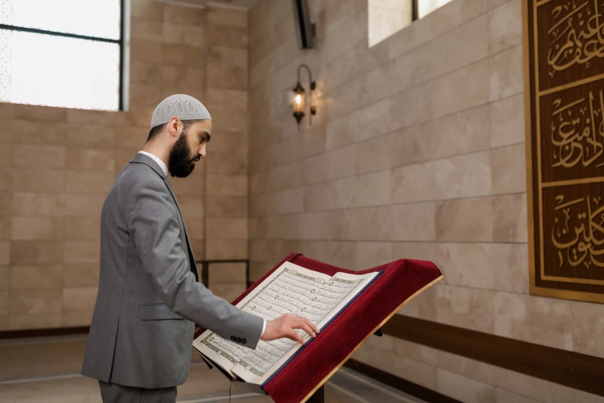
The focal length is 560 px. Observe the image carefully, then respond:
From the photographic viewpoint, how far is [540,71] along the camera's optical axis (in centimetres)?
321

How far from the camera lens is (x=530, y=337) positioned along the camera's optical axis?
3.25 m

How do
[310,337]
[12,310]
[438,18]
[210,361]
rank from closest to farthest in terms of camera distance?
[310,337], [210,361], [438,18], [12,310]

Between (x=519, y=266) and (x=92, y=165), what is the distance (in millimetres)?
5560

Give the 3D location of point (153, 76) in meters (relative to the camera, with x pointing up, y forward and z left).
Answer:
(1.66, 7.51, 1.97)

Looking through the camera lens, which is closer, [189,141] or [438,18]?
[189,141]

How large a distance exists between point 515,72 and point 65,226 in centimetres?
566

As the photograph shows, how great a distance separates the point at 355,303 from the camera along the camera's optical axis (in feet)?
5.16

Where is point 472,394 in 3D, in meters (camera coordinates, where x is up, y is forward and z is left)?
(-1.25, 3.66, -1.11)

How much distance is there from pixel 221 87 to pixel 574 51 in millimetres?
5411

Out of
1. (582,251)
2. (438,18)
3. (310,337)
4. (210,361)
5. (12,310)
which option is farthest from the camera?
(12,310)

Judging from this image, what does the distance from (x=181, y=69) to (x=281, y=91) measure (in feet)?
5.52

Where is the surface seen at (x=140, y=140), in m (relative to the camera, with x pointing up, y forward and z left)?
(0.80, 7.40, 2.12)

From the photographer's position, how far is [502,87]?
11.4ft

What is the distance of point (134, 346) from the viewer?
64.0 inches

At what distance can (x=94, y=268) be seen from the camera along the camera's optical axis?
710 cm

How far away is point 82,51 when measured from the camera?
738 cm

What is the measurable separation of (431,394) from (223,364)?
109 inches

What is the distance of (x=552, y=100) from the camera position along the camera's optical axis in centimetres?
312

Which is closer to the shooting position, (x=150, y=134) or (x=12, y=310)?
(x=150, y=134)

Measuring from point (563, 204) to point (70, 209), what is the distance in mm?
5865

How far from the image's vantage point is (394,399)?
163 inches

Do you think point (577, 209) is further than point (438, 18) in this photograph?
No
